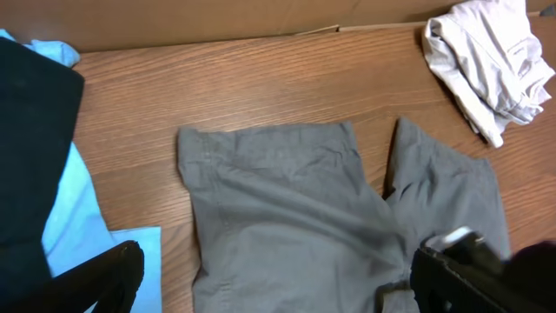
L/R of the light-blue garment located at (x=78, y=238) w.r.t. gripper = left
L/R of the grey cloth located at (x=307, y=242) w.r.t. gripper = right
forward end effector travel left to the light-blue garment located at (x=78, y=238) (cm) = 17.8
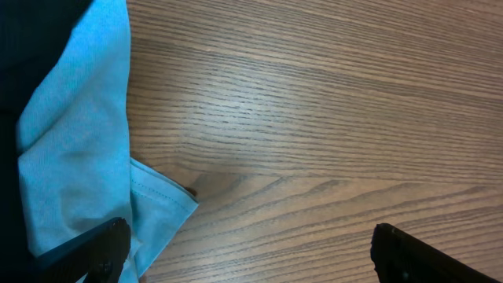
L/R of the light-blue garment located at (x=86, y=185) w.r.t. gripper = left
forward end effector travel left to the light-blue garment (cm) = 6.1
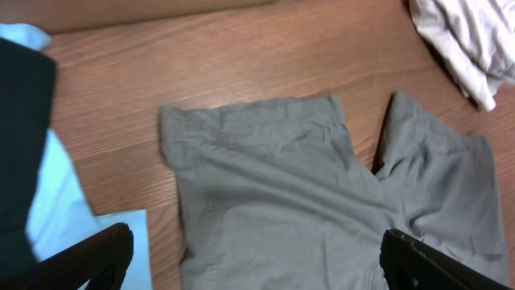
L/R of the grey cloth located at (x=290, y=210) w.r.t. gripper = right
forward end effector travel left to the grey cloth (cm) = 23.3
